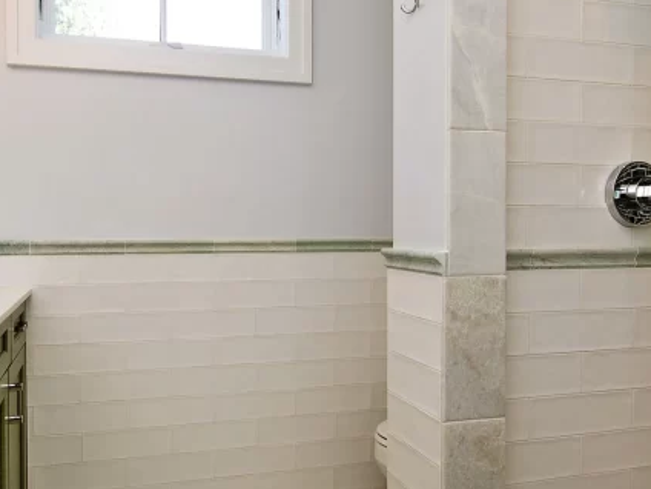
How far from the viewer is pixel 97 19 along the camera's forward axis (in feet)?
7.02

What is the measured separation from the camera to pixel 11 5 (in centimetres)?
193

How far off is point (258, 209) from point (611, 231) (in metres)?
1.20

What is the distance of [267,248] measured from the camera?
7.50 feet

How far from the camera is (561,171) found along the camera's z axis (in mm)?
1518

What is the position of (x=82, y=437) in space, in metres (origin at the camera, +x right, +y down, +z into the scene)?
(-0.86, 0.67, 2.09)

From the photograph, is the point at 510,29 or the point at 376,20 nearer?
the point at 510,29

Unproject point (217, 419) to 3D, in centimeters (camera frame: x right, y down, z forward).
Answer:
(-41, 64, 225)

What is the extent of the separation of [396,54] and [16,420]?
146 cm

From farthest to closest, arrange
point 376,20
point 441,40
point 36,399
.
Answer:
1. point 376,20
2. point 36,399
3. point 441,40

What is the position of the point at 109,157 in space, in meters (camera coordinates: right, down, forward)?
(-0.77, -0.31, 2.08)

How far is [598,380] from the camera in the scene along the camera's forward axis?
1588 mm

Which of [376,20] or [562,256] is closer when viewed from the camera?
[562,256]

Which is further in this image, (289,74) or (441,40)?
(289,74)

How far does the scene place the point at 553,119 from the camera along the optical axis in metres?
1.50

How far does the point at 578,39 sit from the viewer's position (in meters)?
1.51

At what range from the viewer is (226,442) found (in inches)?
89.1

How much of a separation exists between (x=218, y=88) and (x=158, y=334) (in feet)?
3.06

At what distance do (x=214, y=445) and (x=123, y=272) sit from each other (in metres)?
0.72

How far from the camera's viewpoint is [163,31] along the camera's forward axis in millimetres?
2196

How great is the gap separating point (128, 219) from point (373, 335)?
3.48 feet

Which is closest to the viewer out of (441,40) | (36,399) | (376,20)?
(441,40)

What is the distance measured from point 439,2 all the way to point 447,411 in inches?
35.8
